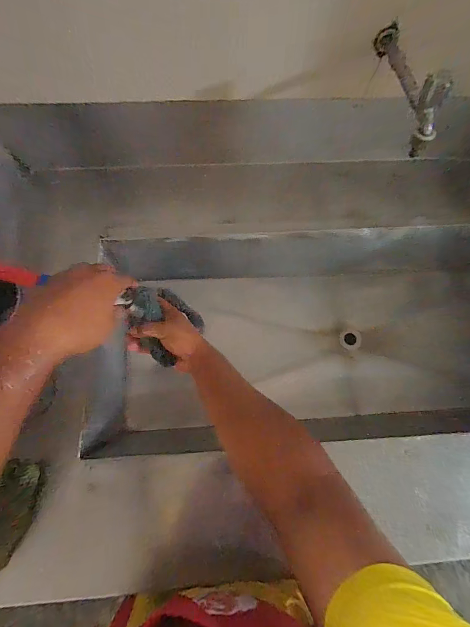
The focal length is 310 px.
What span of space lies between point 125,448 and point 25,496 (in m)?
0.18

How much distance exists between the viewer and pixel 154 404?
76.6cm

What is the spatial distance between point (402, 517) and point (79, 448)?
0.62 metres

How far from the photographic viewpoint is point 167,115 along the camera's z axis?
78.6 centimetres

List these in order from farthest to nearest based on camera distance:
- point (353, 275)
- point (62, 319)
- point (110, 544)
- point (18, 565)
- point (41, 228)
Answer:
1. point (353, 275)
2. point (41, 228)
3. point (110, 544)
4. point (18, 565)
5. point (62, 319)

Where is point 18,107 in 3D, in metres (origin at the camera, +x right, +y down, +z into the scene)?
(-0.466, -0.444, 0.661)

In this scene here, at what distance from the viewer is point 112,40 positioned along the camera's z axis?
68.6cm

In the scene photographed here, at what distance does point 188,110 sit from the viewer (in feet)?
2.57

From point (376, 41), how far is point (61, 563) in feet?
3.70

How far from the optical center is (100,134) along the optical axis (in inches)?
30.38

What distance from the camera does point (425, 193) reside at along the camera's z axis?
69.7cm

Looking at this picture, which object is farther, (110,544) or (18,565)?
(110,544)

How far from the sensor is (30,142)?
2.288 ft

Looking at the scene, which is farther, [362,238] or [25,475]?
[362,238]

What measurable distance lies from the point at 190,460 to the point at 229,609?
34.0 centimetres

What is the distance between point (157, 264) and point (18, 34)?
524 mm

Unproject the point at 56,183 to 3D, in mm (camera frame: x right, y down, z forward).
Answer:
(-441, -320, 757)

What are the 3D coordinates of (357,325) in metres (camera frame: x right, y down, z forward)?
(0.349, 0.034, 0.875)

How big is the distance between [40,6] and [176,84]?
0.29 metres

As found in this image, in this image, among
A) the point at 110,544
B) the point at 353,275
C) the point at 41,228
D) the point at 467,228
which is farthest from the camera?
the point at 353,275

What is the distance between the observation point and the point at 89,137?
76.2cm

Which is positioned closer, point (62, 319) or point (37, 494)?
point (62, 319)

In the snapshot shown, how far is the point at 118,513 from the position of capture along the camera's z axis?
61.8 cm
